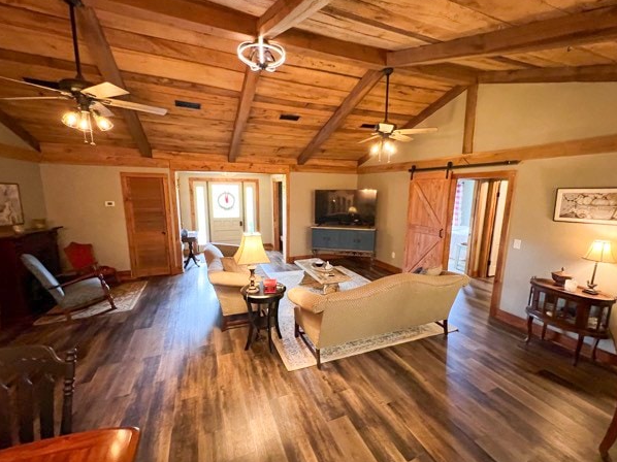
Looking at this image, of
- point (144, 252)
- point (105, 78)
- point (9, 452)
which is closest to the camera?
point (9, 452)

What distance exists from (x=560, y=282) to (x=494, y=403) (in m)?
1.74

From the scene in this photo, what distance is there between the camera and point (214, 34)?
254 centimetres

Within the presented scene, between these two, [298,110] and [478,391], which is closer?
[478,391]

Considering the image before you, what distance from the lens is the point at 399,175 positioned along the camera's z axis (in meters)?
5.87

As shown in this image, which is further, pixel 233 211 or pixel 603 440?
pixel 233 211

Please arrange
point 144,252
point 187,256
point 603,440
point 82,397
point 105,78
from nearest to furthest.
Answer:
1. point 603,440
2. point 82,397
3. point 105,78
4. point 144,252
5. point 187,256

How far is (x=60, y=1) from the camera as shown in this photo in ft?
7.77

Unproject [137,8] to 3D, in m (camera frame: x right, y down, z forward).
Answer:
(-1.37, -1.78, 2.19)

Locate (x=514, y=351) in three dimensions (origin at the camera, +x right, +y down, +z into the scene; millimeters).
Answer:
(2440, 1425, 3114)

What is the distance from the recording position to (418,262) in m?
5.47

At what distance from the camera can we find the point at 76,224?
512 cm

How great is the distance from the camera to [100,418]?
2181 mm

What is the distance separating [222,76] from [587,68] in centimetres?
426

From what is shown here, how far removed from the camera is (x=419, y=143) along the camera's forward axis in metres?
5.26

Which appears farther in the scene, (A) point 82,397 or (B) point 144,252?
(B) point 144,252

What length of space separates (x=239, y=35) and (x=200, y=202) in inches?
246

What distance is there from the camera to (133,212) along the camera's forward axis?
545 centimetres

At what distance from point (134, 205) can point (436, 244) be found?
5989 mm

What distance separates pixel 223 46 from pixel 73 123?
5.58 ft

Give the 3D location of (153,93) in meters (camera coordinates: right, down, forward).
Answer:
(-2.11, -1.88, 3.71)

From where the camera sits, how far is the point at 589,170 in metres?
2.94

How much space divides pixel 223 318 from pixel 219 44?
337cm
